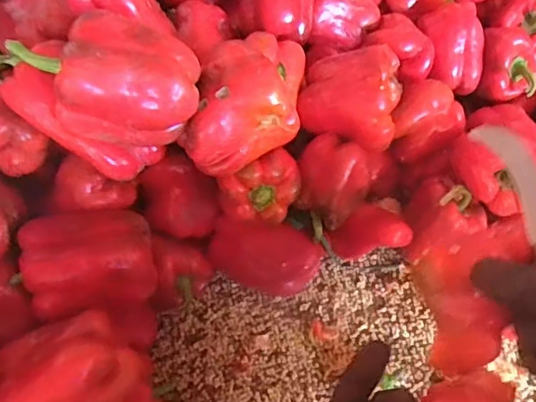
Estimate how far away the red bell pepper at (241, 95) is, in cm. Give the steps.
Endpoints: (234, 39), (234, 172)
True size: about 12.1 cm
Size in pixels = 172 - 39 = 133 px
Focal length: about 520 px
Depth = focal length * true size / size in pixels = 520 * 12.1 / 133 = 47.3 cm
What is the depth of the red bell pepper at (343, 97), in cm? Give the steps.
Endpoints: (375, 45), (375, 150)
True size: about 11.2 cm
Size in pixels = 150 - 45 = 105 px
Depth = focal length * true size / size in pixels = 520 * 11.2 / 105 = 55.5 cm
